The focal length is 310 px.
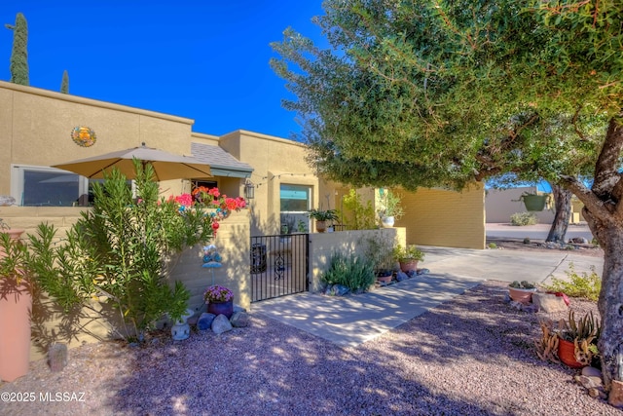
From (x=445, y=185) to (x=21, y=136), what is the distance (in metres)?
9.59

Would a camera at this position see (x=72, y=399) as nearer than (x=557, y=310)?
Yes

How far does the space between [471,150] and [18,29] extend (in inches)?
600

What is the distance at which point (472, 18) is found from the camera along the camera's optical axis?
2881 millimetres

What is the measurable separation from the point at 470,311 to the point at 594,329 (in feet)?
6.78

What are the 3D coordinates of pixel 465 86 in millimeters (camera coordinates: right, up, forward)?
(1485, 1171, 2996)

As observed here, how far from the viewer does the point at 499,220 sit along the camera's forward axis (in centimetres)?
4047

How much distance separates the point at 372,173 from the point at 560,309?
420 centimetres

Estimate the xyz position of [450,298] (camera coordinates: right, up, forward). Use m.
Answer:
(2.96, -1.93, 6.63)

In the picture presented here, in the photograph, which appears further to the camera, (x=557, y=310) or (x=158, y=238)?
(x=557, y=310)

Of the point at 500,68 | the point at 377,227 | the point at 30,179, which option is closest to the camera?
the point at 500,68

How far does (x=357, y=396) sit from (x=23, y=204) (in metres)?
7.84

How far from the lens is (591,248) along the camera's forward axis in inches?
577

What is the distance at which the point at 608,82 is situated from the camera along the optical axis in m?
2.36

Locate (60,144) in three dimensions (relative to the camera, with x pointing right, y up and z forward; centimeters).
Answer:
(-573, 145, 712)

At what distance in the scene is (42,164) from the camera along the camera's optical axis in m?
6.88

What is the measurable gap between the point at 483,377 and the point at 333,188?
9.75m

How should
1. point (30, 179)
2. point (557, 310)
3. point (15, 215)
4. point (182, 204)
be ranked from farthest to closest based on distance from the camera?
point (30, 179)
point (557, 310)
point (182, 204)
point (15, 215)

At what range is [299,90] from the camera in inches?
199

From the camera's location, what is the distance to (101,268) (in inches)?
145

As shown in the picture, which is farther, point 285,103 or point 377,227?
point 377,227

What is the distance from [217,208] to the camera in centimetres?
521

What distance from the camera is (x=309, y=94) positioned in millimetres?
4754
